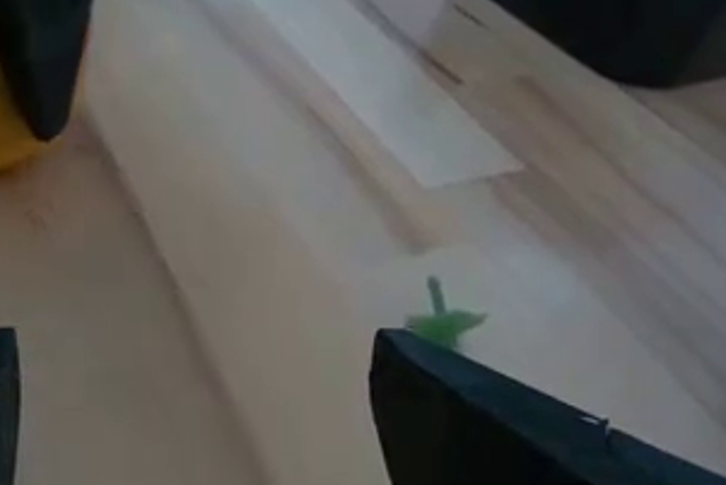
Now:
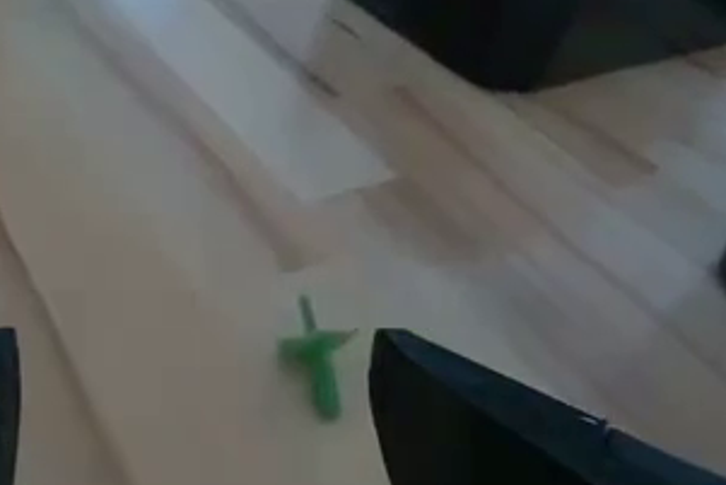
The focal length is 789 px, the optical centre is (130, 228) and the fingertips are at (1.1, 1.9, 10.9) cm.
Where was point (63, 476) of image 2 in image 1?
[190, 440]
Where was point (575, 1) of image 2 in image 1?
out of view
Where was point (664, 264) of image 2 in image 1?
out of view
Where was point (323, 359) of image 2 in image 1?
[453, 339]
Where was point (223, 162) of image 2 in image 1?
[345, 144]
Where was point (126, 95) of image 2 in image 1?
[246, 73]
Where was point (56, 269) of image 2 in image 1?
[181, 238]
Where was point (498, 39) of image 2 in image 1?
[636, 31]
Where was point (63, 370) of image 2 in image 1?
[188, 338]
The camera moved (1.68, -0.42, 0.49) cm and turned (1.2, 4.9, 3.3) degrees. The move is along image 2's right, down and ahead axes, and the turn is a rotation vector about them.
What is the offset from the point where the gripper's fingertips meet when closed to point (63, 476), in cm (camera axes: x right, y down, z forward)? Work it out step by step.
Same point in image 1: (190, 440)
Lens distortion: small
Corrected for the turn = (190, 440) rotated by (-1.2, -4.9, -3.3) degrees = (135, 455)
Parallax in x = 135 − 63 = 72 px
Pixels from centre = 135 − 130 = 5 px
Depth = (focal length × move right − pixels from centre × move ahead) ÷ parallax = (789 × 1.68 − 5 × 0.49) ÷ 72 = (1325.52 − 2.45) ÷ 72 = 1323.07 ÷ 72 = 18.4 cm
Right of the camera = (x − centre x) × depth ÷ focal length = (63 − 130) × 18.4 ÷ 789 = -1.6 cm
Down from the camera = (y − centre y) × depth ÷ focal length = (476 − 228) × 18.4 ÷ 789 = 5.8 cm
From the fingertips = (right, down, depth) − fingertips = (-1.6, 5.8, 18.4) − (1.1, 1.9, 10.9) = (-2.7, 3.9, 7.5) cm
Between the fingers? no
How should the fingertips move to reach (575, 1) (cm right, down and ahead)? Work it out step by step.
Same point in image 1: out of view, so can't triangulate
Estimated depth ≈ 28.9 cm
Right of the camera ≈ 16.5 cm
Down from the camera ≈ -8.4 cm
From the fingertips = (right, down, depth) − fingertips = (16.5, -8.4, 28.9) − (1.1, 1.9, 10.9) = (15.4, -10.3, 18.0) cm
Between the fingers? no
